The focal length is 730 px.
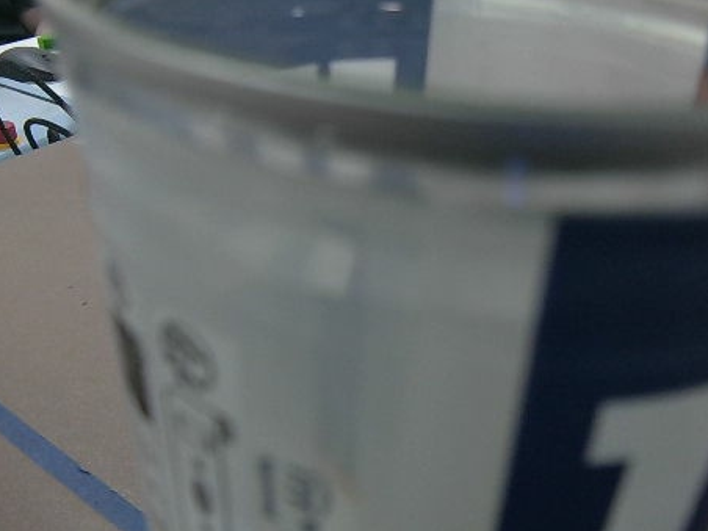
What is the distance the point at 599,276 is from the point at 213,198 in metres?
0.055

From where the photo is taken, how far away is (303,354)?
0.312ft

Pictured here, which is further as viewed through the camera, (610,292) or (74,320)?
(74,320)

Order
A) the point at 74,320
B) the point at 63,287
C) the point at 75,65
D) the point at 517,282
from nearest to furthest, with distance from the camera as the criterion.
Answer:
the point at 517,282
the point at 75,65
the point at 74,320
the point at 63,287

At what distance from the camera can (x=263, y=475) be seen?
0.337ft

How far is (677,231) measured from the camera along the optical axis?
11.2 cm

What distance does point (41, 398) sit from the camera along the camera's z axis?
0.332m

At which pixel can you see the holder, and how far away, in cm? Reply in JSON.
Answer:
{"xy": [494, 356], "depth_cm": 9.4}

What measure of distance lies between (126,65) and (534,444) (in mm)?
81

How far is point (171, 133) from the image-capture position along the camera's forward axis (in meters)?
0.104

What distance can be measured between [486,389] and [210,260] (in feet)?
0.135

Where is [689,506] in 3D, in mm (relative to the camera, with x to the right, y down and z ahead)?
(71, 51, 153)

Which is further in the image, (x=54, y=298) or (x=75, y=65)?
(x=54, y=298)

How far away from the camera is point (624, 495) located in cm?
12.4

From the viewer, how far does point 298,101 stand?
0.316 ft

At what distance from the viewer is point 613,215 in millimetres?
104

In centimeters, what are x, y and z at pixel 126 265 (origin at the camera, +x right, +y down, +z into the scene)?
(-3.5, 0.0, 11.4)

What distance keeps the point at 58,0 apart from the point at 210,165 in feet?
0.189
